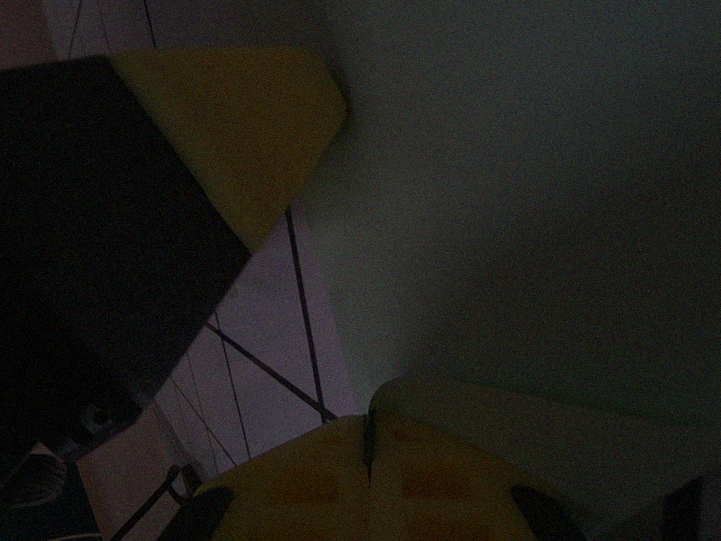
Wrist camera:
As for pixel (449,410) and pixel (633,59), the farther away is pixel (449,410).
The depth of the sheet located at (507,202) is 6.7 cm.
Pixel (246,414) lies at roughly 22.4 cm from the camera.
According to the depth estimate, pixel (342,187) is 10.2 cm from the camera.
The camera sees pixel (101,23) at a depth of 26.2 cm.
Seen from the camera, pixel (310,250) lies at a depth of 12.3 cm.
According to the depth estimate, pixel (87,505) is 62.3 cm from the camera.
